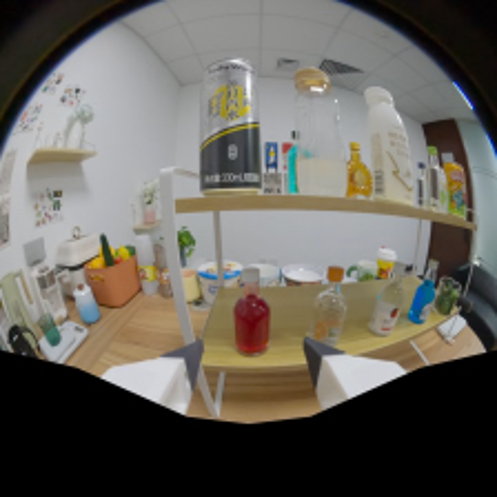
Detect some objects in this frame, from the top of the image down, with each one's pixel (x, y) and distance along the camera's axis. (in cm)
black silver beverage can: [229, 114]; 12.7 cm
clear glass bottle: [318, 136]; 13.8 cm
white plastic bottle: [391, 165]; 13.9 cm
yellow liquid bottle: [360, 180]; 24.7 cm
white bowl: [293, 274]; 64.3 cm
white plastic bottle: [149, 282]; 62.3 cm
orange storage basket: [116, 285]; 51.0 cm
clear glass bottle: [387, 311]; 18.4 cm
clear glass bottle: [329, 313]; 18.2 cm
red liquid bottle: [251, 318]; 18.0 cm

